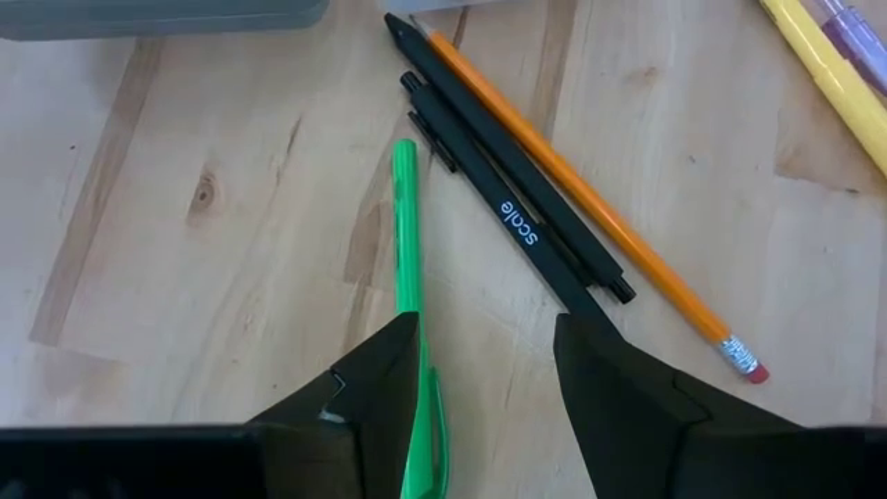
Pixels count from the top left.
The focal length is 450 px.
Ignoring sideways offset, the green pen at (405, 229) is ahead of the fingertips along the tool axis by 2.5 inches.
Lining up the fingers on the green pen at (405, 229) means moving them 1.0 inches left and 0.3 inches up.
The left-right offset of the orange pencil at (582, 208) with respect to the end effector is 1.6 inches right.
The fingertips would draw level with the orange pencil at (582, 208) after a forward move of 2.8 inches.
For the arm to point straight at the orange pencil at (582, 208), its up/down shift in the gripper's own frame is 0.5 inches up.
The gripper-frame move from the fingertips to the black pen at (506, 208) is 0.5 inches right, 0.6 inches up and 2.6 inches forward.
